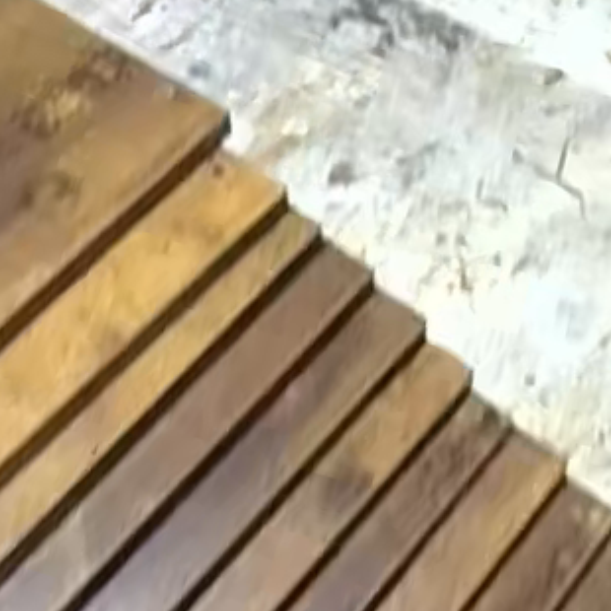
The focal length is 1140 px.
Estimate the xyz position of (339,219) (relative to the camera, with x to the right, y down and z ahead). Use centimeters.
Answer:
(1.6, -4.0, 53.4)

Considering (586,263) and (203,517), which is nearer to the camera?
(203,517)

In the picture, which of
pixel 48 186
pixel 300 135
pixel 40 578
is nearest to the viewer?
pixel 40 578

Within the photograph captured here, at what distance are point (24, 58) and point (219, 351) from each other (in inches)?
5.39

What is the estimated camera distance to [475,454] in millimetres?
415

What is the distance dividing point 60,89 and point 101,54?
2.4 centimetres

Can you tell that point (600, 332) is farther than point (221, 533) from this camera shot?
Yes

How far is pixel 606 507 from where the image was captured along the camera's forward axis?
42.9cm

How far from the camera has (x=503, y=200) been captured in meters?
0.533

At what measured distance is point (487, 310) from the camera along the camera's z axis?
501mm

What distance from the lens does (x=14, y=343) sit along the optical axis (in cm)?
36.9

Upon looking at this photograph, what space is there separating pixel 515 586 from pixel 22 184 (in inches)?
8.67

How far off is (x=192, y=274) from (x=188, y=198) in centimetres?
3.2

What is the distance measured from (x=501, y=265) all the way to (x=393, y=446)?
142mm

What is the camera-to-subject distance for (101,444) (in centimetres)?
36.6

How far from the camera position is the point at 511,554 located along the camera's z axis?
410 mm

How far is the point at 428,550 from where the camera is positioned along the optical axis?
1.322 ft

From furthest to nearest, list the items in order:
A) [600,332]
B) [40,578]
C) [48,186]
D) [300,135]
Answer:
1. [300,135]
2. [600,332]
3. [48,186]
4. [40,578]

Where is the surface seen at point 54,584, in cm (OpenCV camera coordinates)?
(-7.7, 8.5, 35.5)

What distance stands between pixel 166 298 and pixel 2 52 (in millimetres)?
124

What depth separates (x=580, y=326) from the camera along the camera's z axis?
19.49 inches

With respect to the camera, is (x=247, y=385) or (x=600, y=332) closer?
(x=247, y=385)

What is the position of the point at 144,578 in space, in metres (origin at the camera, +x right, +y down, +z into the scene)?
(-0.051, 0.085, 0.366)
